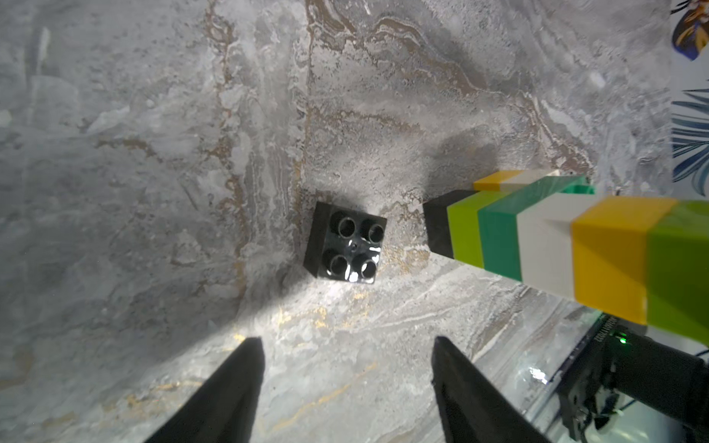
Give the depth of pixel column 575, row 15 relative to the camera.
~8.6 inches
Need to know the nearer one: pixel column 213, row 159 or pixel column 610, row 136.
pixel column 213, row 159
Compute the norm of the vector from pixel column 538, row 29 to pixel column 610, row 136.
~6.3 inches
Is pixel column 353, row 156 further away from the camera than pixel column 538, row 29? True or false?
false
